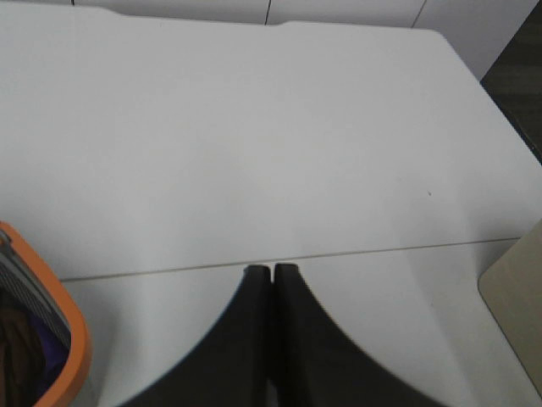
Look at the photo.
Need the camera-distance difference: pixel 73,73 minus pixel 83,361. ~44.1 cm
Has pixel 121,382 got more than 70 cm of space between it and the camera? (yes/no) no
Camera distance of pixel 180,318? ~50.0 cm
how much behind pixel 224,297 is pixel 478,76 ~86.9 cm
Depth to pixel 251,143, please. ~70.0 cm
